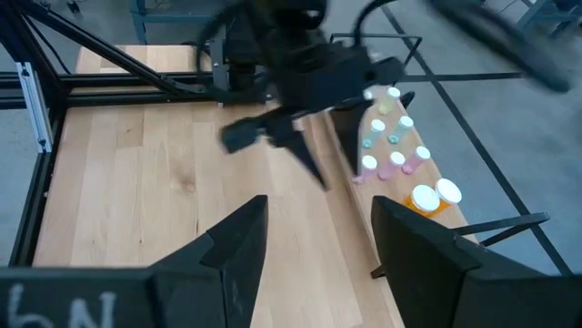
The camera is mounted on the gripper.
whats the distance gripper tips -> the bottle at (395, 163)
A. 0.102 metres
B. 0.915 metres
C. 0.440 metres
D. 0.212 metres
C
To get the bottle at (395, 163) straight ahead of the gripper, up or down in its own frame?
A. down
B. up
A
